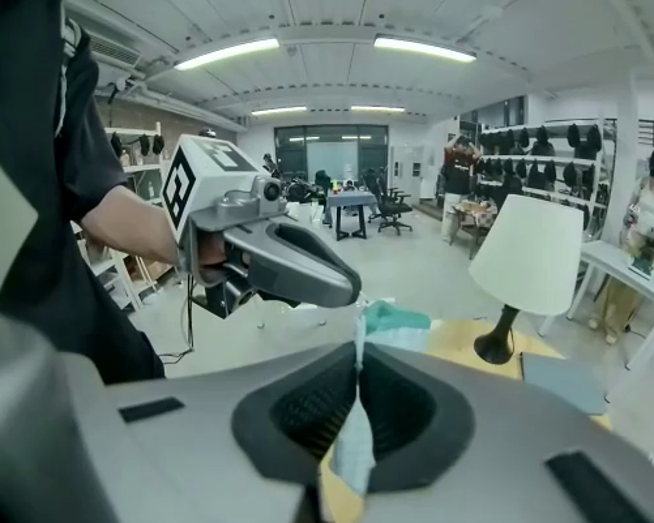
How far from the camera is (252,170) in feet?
0.596

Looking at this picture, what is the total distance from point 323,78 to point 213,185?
4304mm

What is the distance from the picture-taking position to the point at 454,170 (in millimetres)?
2386

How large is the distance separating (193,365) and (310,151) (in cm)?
527.7

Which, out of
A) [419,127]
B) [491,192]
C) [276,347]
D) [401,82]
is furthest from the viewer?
[419,127]

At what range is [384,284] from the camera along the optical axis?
199.9 centimetres

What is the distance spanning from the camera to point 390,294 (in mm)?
1844

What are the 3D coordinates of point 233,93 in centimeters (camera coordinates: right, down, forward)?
(-207.4, -337.3, 312.2)

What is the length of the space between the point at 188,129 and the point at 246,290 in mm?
5001

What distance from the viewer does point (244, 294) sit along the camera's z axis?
19.1cm

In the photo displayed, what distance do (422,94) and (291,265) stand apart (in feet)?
16.793

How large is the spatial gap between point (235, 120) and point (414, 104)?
467.3cm

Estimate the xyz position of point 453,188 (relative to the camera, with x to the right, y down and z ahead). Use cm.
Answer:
(190.6, -110.5, 247.9)

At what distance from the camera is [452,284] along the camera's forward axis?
5.966 ft

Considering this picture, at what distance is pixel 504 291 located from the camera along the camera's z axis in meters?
0.253

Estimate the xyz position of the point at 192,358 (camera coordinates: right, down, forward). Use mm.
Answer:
(-1010, 720, 1293)

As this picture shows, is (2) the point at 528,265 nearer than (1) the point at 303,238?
No

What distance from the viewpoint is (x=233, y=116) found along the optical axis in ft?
13.928

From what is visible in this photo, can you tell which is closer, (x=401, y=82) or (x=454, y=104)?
(x=401, y=82)

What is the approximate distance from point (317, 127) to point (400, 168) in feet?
8.167

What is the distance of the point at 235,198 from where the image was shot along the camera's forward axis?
16.0 cm

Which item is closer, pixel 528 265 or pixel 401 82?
pixel 528 265

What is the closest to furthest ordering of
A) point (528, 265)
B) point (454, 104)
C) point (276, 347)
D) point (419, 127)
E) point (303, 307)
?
point (528, 265), point (276, 347), point (303, 307), point (454, 104), point (419, 127)
